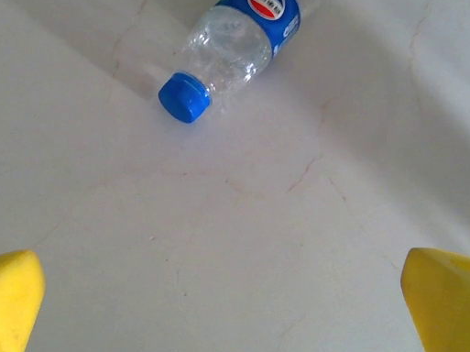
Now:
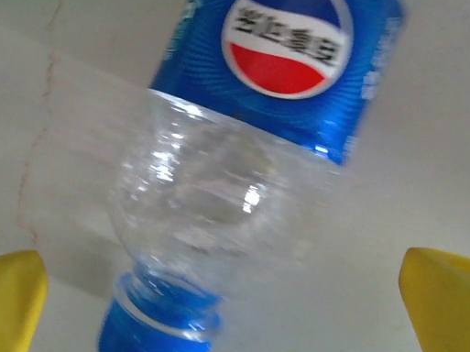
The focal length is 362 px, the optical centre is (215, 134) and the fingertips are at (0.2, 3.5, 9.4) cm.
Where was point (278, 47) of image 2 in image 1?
[264, 3]
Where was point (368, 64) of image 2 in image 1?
[287, 23]
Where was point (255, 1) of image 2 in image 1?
out of view
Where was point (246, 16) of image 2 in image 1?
out of view
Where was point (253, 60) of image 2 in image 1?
[256, 4]
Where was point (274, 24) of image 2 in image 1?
out of view
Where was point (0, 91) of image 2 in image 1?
[115, 2]
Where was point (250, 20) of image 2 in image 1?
out of view
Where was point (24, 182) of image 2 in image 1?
[118, 42]
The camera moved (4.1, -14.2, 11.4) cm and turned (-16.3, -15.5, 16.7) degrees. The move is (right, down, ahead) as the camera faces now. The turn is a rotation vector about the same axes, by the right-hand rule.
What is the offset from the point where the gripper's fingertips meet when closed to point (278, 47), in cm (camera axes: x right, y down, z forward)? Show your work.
Same point in image 1: (264, 3)
Lens distortion: small
With the camera's turn undone = (264, 3) rotated by (16.3, 15.5, -16.7) degrees = (319, -173)
Disparity in y = -173 - 47 = -220 px
Pixels from centre = -173 - 134 = -307 px
Depth = (focal length * move down - pixels from centre * move ahead) / disparity = (362 * (-14.2) - (-307) * 11.4) / (-220) = (-5140.4 - (-3499.8)) / (-220) = -1640.6 / (-220) = 7.5 cm
Right of the camera = (x - centre x) * depth / focal length = (278 - 215) * 7.5 / 362 = 1.3 cm
Down from the camera = (y - centre y) * depth / focal length = (47 - 134) * 7.5 / 362 = -1.8 cm
Offset = (right, down, depth) - fingertips = (1.3, -1.8, 7.5) - (0.2, 3.5, 9.4) = (1.1, -5.3, -1.9) cm
If I closed now, would that point be between the fingertips? no
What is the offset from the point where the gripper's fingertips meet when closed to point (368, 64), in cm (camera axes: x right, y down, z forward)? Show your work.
Same point in image 1: (287, 23)
Lens distortion: small
With the camera's turn undone = (287, 23) rotated by (16.3, 15.5, -16.7) degrees = (354, -159)
Disparity in y = -159 - 64 = -223 px
Pixels from centre = -159 - 134 = -293 px
Depth = (focal length * move down - pixels from centre * move ahead) / disparity = (362 * (-14.2) - (-293) * 11.4) / (-223) = (-5140.4 - (-3340.2)) / (-223) = -1800.2 / (-223) = 8.1 cm
Right of the camera = (x - centre x) * depth / focal length = (368 - 215) * 8.1 / 362 = 3.4 cm
Down from the camera = (y - centre y) * depth / focal length = (64 - 134) * 8.1 / 362 = -1.6 cm
Offset = (right, down, depth) - fingertips = (3.4, -1.6, 8.1) - (0.2, 3.5, 9.4) = (3.2, -5.1, -1.3) cm
If I closed now, would that point be between the fingertips? no
